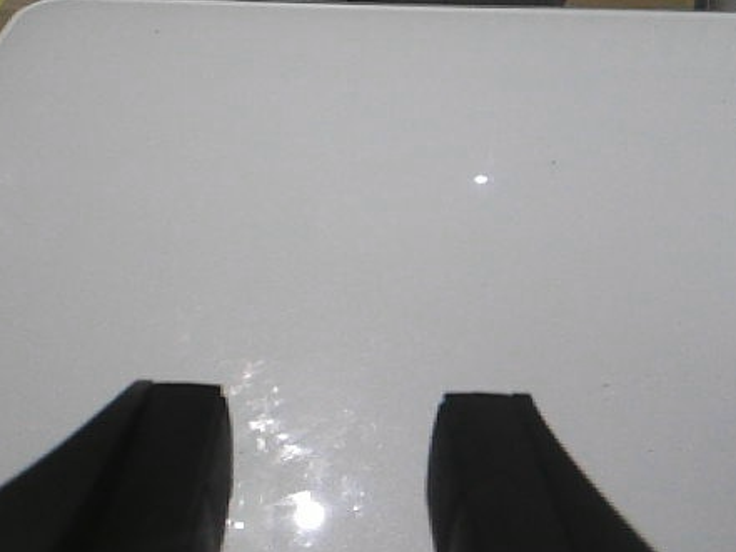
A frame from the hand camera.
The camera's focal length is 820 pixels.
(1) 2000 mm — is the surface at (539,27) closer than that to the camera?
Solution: yep
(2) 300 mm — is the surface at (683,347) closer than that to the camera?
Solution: nope
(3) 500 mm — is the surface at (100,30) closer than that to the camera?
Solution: nope
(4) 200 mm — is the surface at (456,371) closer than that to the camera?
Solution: nope
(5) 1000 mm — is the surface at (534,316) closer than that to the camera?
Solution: yep
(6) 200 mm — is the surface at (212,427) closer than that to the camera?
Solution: yep
